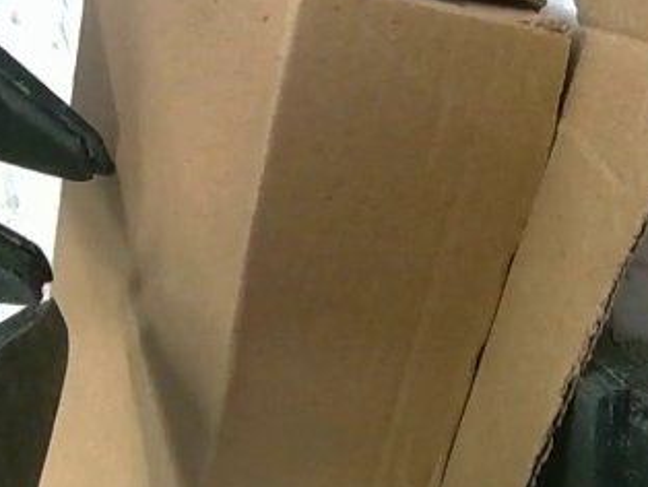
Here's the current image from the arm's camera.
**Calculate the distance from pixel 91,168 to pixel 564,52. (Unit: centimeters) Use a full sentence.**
The distance from pixel 91,168 to pixel 564,52 is 9.6 cm.

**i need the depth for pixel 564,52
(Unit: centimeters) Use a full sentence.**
The distance from the camera to pixel 564,52 is 11.7 cm.

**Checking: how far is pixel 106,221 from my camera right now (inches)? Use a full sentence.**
The z-distance from the camera to pixel 106,221 is 6.7 in.

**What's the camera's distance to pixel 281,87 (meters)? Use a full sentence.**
Pixel 281,87 appears at a camera distance of 0.113 m.

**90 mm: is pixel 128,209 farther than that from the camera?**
Yep.

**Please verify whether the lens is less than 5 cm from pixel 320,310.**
Nope.

